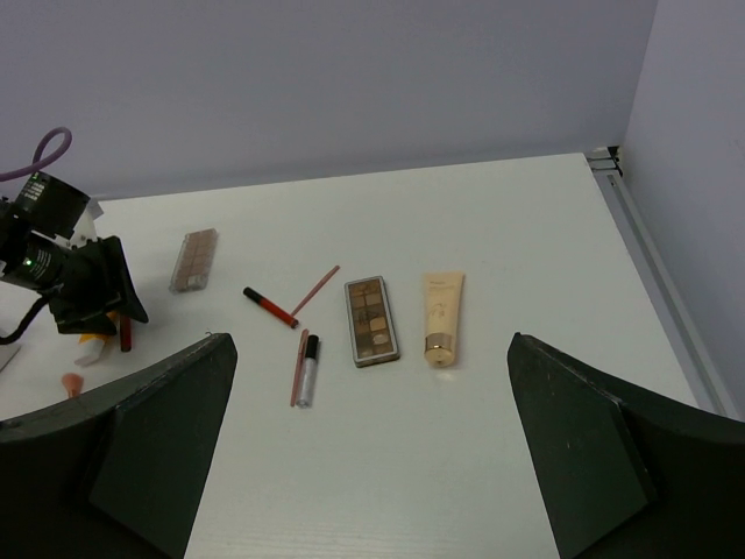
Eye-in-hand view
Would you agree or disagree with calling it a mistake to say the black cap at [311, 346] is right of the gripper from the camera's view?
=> agree
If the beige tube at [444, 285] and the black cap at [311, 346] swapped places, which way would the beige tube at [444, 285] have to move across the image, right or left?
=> left
